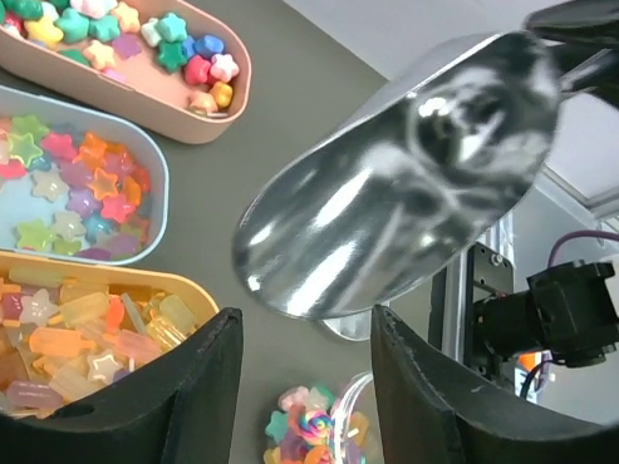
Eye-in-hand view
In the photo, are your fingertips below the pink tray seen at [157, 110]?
yes

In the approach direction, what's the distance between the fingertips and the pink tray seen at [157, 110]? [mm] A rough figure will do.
220

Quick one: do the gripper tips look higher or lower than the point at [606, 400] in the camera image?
higher

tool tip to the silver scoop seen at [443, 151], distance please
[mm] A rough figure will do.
70

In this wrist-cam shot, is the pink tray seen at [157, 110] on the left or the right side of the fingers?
left

